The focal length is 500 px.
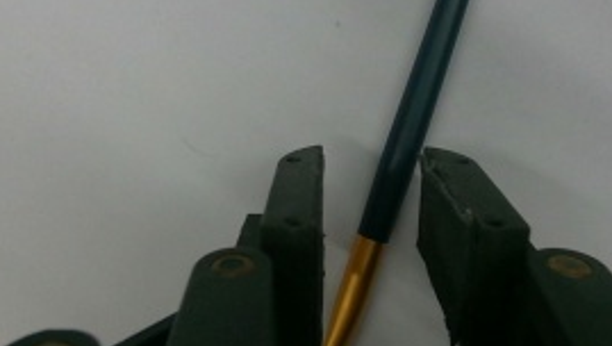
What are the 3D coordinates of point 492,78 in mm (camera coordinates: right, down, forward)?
(44, -22, 113)

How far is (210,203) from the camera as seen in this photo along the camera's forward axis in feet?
0.40

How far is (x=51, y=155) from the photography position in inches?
4.85

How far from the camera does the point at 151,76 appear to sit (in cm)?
11.8

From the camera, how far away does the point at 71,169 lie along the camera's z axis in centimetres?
12.3

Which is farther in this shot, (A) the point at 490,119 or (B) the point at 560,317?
(A) the point at 490,119

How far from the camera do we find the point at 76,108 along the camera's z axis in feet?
0.40

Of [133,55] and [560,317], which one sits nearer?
[560,317]

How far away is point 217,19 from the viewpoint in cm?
11.5

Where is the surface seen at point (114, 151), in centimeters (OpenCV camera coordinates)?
(-4.6, -0.5, 12.2)

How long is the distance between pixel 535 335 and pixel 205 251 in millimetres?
81

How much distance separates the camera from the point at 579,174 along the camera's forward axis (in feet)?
0.38

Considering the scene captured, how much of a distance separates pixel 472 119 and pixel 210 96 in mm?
62

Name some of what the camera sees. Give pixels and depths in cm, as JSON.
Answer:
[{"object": "dark-green paintbrush", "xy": [424, 101], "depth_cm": 11.2}]

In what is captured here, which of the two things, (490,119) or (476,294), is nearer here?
(476,294)

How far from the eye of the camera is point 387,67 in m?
0.11

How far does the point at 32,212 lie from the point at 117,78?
0.04 m
